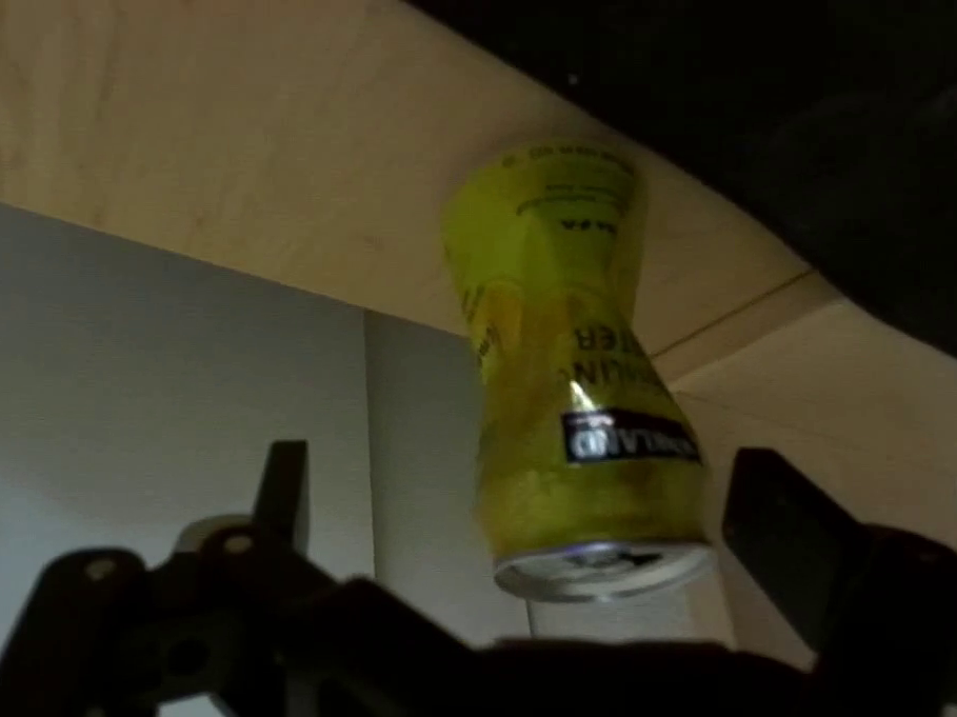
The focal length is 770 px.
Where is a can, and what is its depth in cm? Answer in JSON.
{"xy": [576, 317], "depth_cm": 19.5}
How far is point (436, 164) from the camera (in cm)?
23.6
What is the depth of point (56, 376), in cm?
54.0
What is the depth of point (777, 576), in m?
0.141
